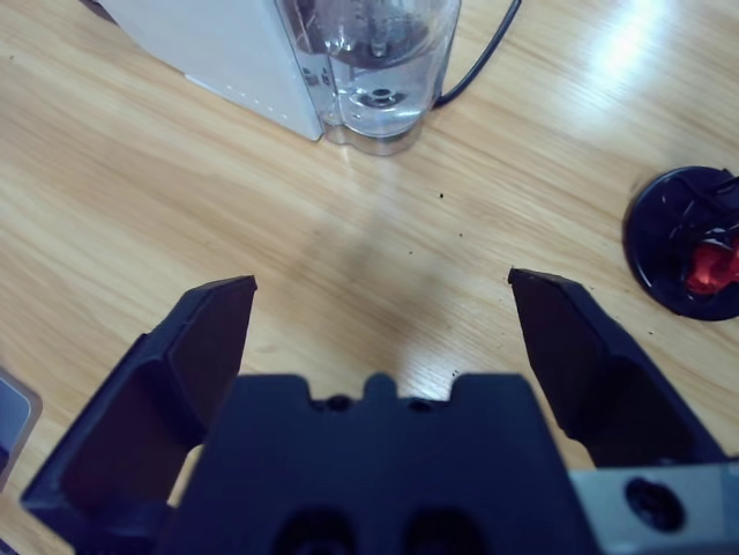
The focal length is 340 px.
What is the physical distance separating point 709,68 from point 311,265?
0.349 m

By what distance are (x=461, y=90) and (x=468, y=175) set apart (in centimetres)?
6.6

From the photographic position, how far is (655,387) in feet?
0.216

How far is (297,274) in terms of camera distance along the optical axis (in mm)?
253

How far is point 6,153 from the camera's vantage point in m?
0.274

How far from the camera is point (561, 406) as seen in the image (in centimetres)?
9.0

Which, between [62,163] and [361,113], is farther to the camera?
[62,163]

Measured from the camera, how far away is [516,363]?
24.0 cm

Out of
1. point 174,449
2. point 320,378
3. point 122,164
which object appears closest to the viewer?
point 174,449

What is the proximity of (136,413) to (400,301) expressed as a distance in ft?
0.631

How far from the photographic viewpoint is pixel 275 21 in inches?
6.23

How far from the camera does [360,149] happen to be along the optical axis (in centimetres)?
25.8

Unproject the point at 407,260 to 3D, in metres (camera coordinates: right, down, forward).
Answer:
(0.020, -0.024, 0.251)

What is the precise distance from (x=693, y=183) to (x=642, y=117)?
0.062 m

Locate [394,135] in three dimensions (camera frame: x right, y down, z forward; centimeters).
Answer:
(1.0, -10.9, 23.7)

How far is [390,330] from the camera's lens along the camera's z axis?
0.246 metres

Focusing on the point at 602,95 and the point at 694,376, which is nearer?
the point at 694,376

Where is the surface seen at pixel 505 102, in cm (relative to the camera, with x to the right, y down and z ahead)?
(9.6, -14.6, 26.1)

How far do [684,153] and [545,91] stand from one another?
0.113 m

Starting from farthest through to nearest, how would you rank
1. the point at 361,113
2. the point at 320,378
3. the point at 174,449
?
the point at 320,378, the point at 361,113, the point at 174,449

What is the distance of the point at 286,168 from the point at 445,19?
0.145 meters

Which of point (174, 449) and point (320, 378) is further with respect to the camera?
point (320, 378)

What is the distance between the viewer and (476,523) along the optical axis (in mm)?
39
